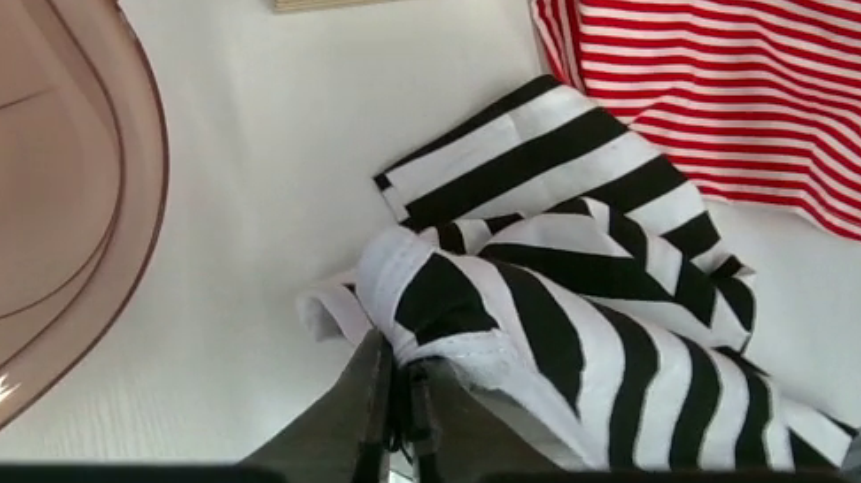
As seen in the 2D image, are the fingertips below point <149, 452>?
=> No.
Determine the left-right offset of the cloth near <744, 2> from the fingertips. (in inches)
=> 7 inches right, approximately.
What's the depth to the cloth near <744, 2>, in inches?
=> It's 15 inches away.
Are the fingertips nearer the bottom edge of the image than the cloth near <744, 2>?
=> Yes.
